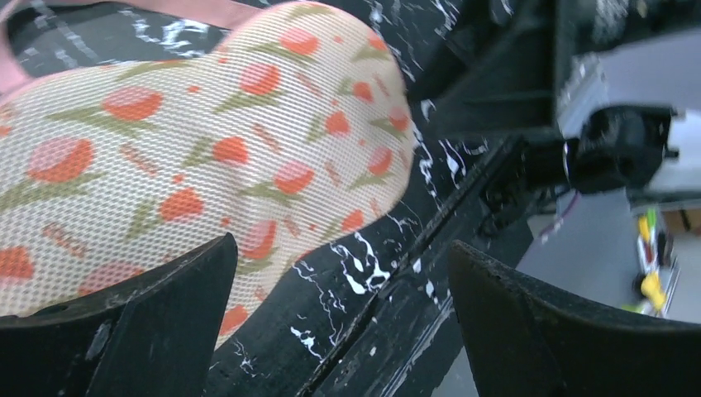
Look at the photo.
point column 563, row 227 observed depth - 0.521 meters.
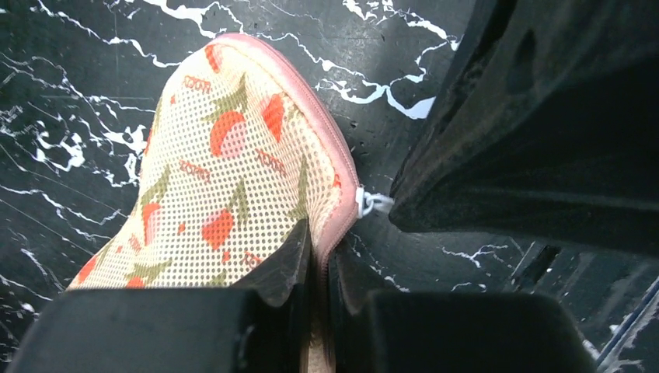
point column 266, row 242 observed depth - 0.156 meters.
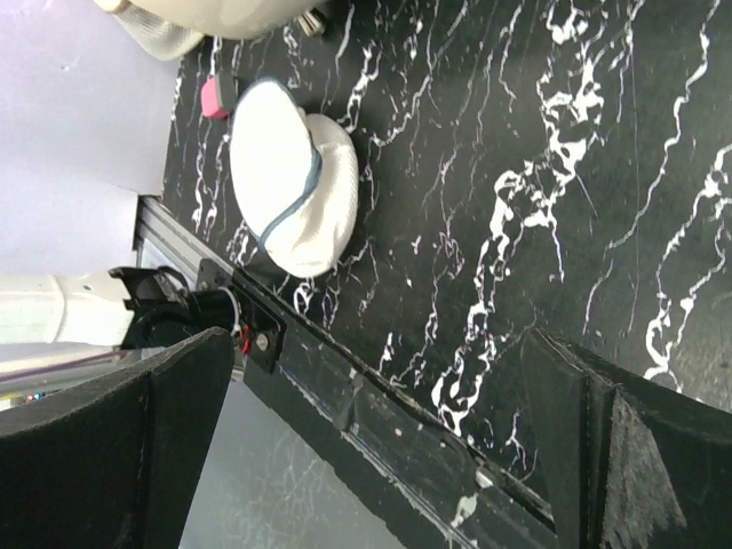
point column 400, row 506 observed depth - 0.456 meters.
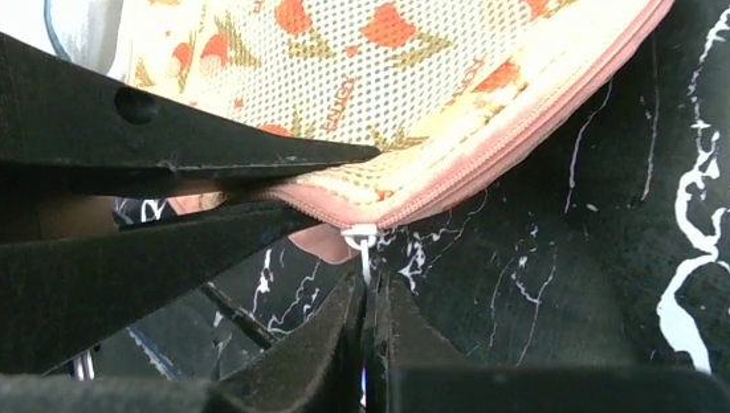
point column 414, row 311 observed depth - 0.110 meters.
